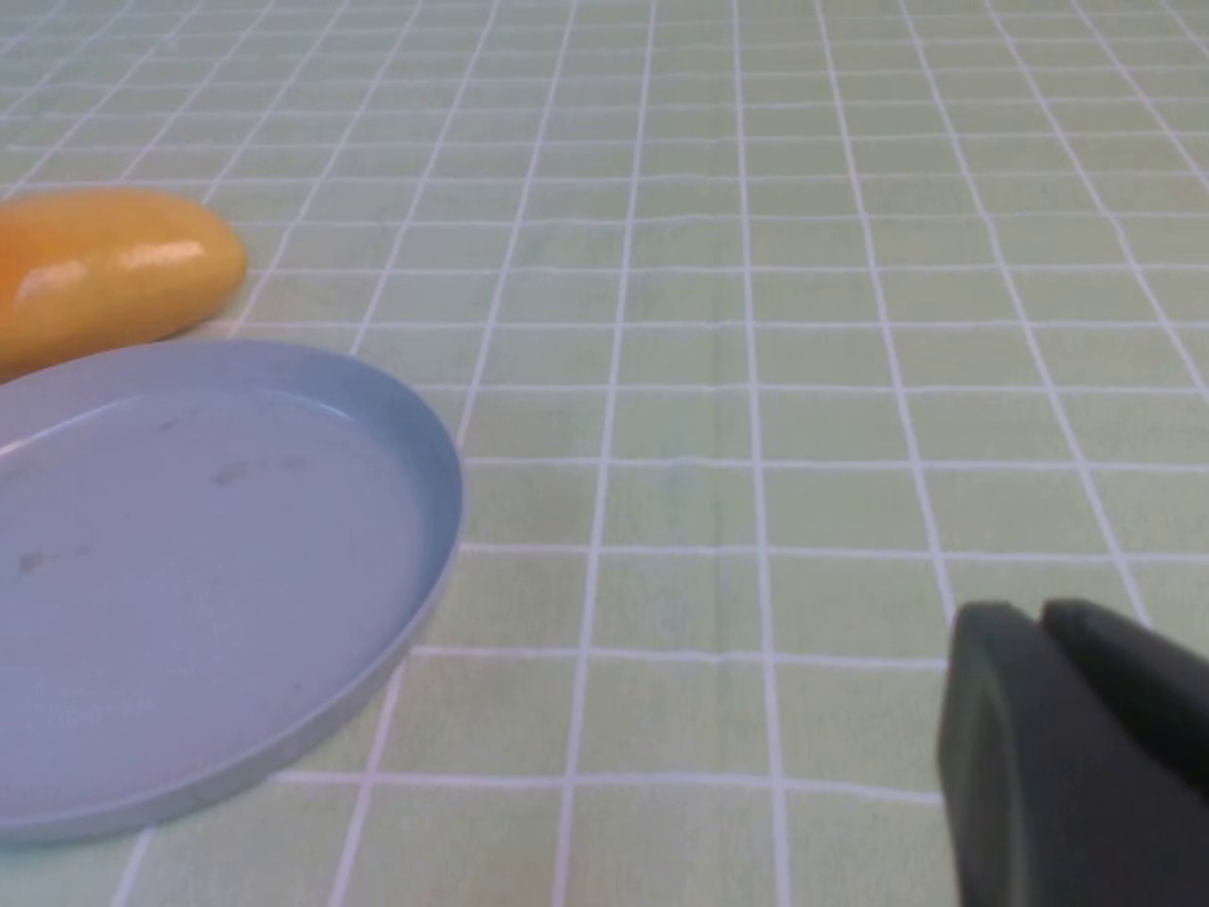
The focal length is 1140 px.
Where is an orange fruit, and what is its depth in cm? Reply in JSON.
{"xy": [104, 274], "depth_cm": 40.6}
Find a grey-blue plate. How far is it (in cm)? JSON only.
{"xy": [189, 567], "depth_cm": 34.4}
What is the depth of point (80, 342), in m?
0.41
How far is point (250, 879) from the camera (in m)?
0.27
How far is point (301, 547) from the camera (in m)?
0.35
